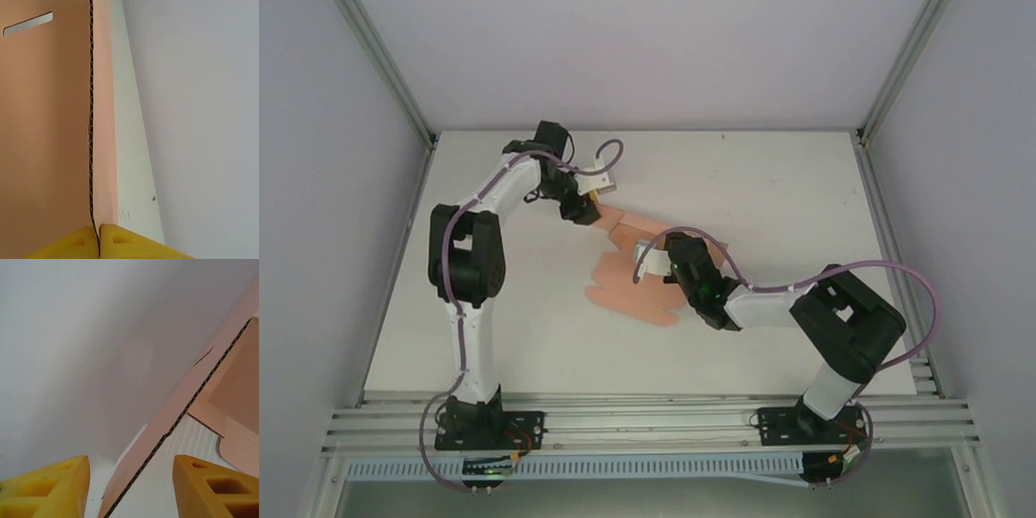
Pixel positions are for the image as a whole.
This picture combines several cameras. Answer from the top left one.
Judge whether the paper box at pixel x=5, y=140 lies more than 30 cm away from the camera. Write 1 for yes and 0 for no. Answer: 0
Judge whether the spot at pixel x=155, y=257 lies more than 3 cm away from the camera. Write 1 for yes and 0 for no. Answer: 1
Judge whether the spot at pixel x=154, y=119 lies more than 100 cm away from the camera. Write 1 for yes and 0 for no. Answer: 0
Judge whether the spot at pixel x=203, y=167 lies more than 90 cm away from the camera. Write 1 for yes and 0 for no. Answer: 0
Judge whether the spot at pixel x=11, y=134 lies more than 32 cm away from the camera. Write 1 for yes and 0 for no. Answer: 0
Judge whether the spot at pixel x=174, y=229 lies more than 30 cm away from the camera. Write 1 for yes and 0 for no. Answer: 1
